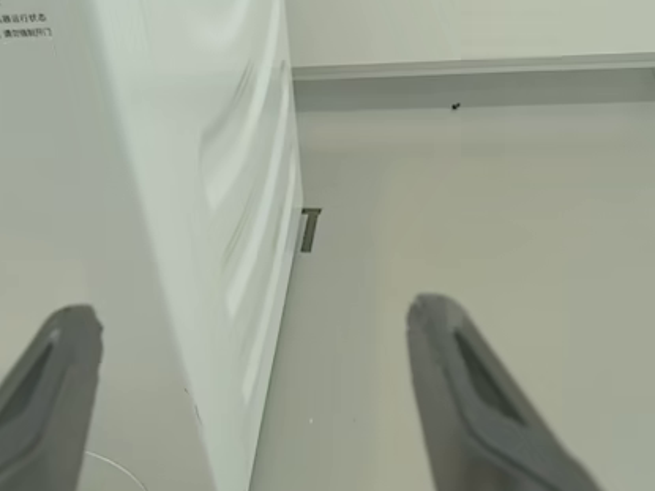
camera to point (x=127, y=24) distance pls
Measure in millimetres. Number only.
336
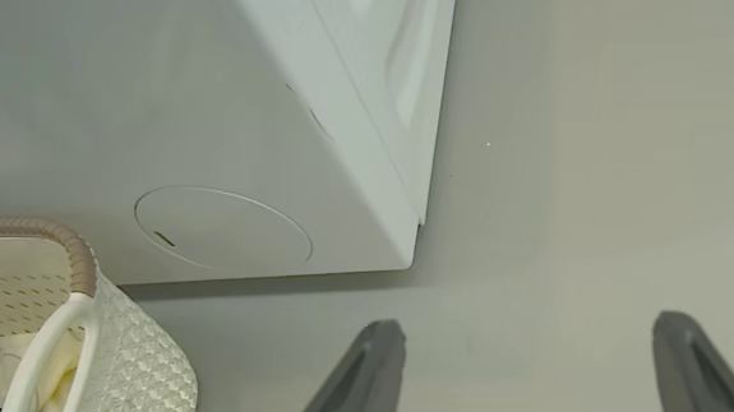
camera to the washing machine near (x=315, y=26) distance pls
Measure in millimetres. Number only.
336
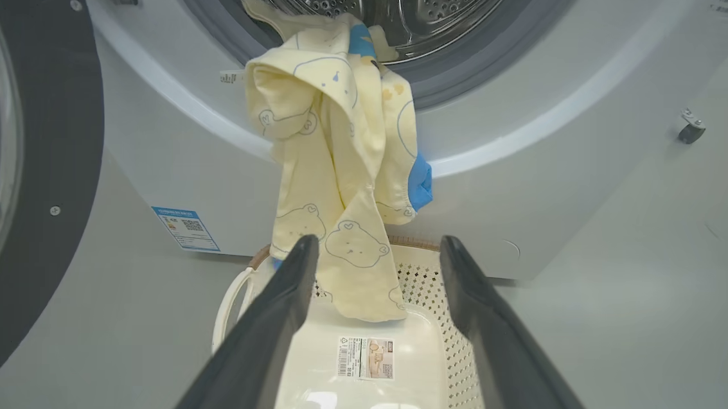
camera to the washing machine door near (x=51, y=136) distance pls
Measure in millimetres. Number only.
215
